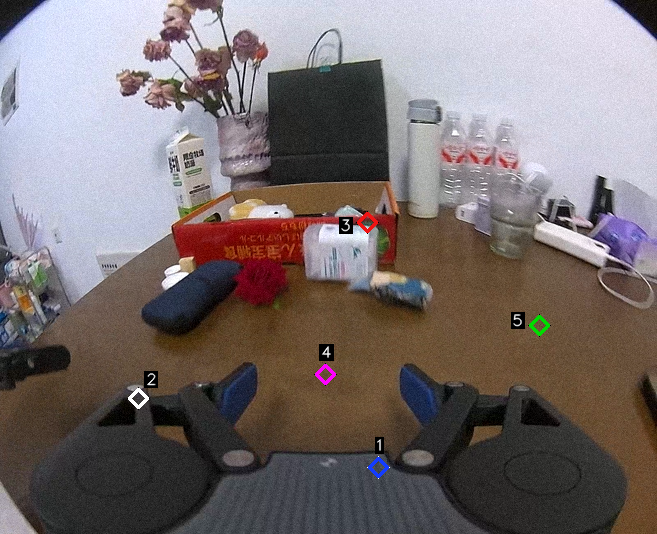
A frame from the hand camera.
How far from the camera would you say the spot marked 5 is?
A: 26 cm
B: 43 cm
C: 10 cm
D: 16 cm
A: 26 cm
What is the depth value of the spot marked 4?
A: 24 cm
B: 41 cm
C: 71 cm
A: 24 cm
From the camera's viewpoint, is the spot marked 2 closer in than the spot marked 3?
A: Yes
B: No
A: Yes
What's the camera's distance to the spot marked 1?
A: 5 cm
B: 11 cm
A: 5 cm
